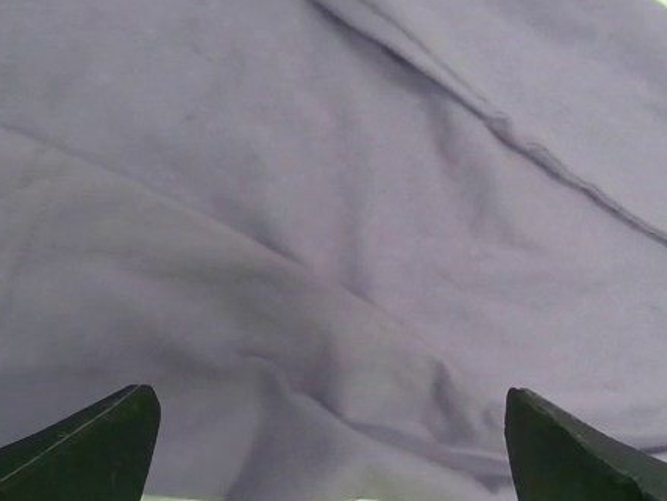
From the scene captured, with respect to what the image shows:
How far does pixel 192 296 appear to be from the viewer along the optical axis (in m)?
0.198

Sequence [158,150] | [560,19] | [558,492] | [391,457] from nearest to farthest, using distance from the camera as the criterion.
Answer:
[558,492] < [158,150] < [391,457] < [560,19]

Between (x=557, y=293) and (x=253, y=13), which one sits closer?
(x=253, y=13)

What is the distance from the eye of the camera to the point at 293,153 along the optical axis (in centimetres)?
21.2

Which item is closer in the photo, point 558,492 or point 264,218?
point 558,492

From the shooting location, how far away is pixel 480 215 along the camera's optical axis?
0.243 m

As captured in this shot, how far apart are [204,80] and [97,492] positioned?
0.134 metres

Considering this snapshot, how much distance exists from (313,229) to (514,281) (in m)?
0.093

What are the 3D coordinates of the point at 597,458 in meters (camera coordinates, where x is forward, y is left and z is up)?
(0.092, -0.043, -0.034)

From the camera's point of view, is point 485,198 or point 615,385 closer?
point 485,198

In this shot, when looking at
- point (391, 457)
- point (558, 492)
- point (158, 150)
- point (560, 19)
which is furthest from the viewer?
point (560, 19)

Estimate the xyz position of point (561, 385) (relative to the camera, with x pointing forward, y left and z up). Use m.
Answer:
(0.261, -0.103, -0.061)

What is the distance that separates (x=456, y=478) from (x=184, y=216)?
0.484ft

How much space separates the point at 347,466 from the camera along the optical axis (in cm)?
22.0

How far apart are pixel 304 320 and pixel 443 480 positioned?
0.089 metres

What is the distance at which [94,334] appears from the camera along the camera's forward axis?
186 millimetres

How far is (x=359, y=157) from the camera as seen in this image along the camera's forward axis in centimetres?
22.2

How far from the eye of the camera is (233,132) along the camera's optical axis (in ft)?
0.668

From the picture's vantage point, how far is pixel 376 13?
0.683ft

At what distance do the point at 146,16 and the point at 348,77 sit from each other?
2.74 inches

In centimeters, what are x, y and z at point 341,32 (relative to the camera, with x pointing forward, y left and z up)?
(21.9, -0.3, 7.7)

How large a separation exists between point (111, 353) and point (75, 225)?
0.132ft

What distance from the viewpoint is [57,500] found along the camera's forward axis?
9.7cm
